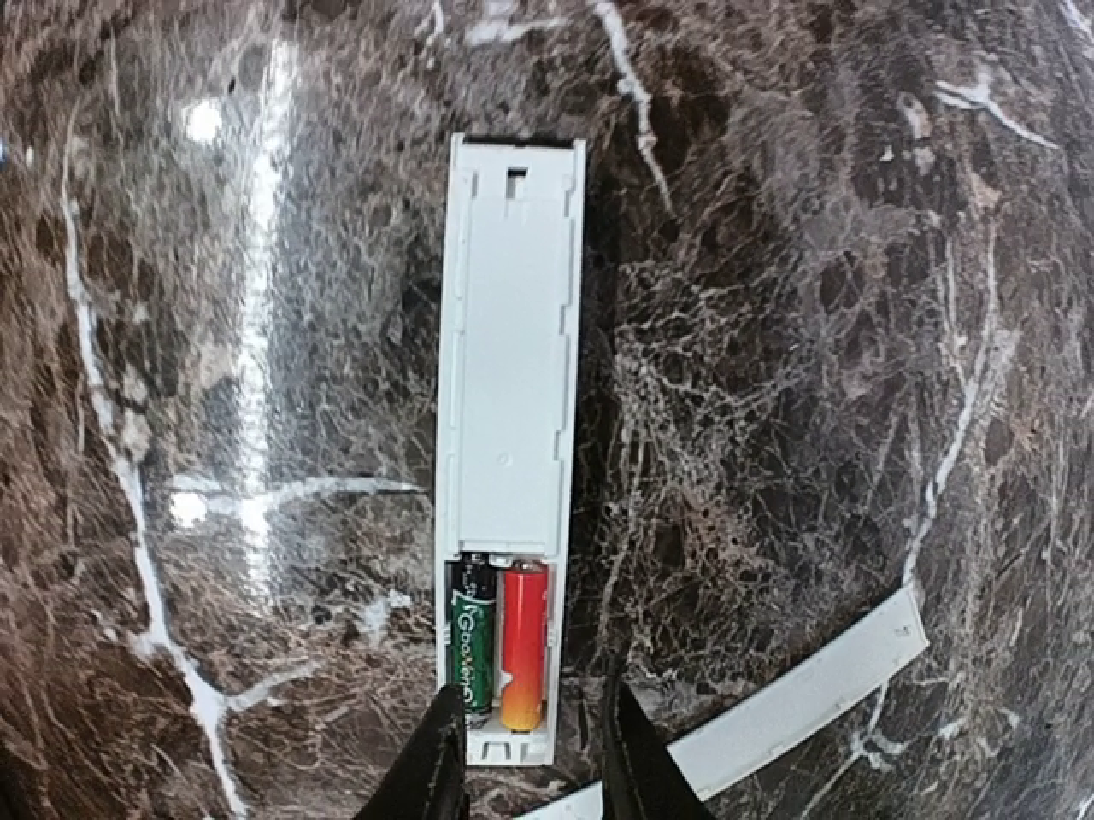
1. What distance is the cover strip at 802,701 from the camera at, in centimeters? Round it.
15 cm.
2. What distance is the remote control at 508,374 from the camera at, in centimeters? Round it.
12 cm.
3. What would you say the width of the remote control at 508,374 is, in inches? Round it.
1 in.
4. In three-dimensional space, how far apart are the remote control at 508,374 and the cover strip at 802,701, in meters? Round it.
0.14 m.
